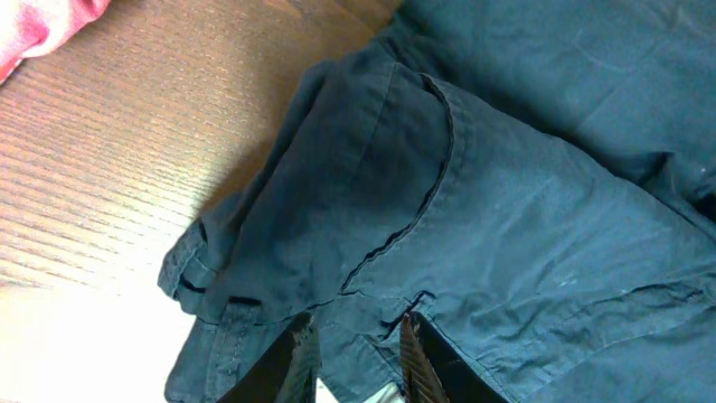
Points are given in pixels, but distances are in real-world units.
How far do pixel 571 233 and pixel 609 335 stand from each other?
91mm

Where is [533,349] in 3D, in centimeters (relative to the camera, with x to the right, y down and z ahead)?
(11.8, 10.1, 24.7)

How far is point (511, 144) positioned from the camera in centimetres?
19.5

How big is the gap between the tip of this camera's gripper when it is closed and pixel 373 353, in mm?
138

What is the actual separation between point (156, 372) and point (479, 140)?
22.3 cm

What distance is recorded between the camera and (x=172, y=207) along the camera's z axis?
19.9 centimetres

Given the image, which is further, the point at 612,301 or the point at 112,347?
the point at 612,301

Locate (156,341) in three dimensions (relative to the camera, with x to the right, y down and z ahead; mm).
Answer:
(-117, 79, 205)

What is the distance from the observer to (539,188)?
20.3cm

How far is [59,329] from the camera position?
192 millimetres

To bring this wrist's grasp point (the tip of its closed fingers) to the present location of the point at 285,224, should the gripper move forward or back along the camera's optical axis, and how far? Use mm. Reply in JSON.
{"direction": "forward", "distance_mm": 73}

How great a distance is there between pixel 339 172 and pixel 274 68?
3.06 inches

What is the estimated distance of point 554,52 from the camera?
22.9 cm

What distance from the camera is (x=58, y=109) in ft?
0.59

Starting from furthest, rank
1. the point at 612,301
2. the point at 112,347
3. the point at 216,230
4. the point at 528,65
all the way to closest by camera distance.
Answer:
the point at 612,301, the point at 528,65, the point at 112,347, the point at 216,230

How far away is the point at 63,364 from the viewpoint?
19.5 cm

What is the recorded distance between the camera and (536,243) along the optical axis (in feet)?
0.72

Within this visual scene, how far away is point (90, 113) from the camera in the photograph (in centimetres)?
18.3

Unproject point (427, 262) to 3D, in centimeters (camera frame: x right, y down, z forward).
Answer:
(3.7, 3.3, 19.9)

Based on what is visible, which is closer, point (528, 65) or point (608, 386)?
point (528, 65)

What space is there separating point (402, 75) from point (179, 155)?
0.412ft

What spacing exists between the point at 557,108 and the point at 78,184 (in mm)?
286

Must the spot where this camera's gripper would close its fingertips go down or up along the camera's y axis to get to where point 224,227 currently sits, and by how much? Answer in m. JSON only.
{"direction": "up", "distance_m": 0.022}

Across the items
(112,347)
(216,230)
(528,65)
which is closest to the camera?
(216,230)

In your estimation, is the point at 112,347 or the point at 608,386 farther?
the point at 608,386

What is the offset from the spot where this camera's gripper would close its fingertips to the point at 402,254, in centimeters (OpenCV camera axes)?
(2.3, -0.7, 9.5)
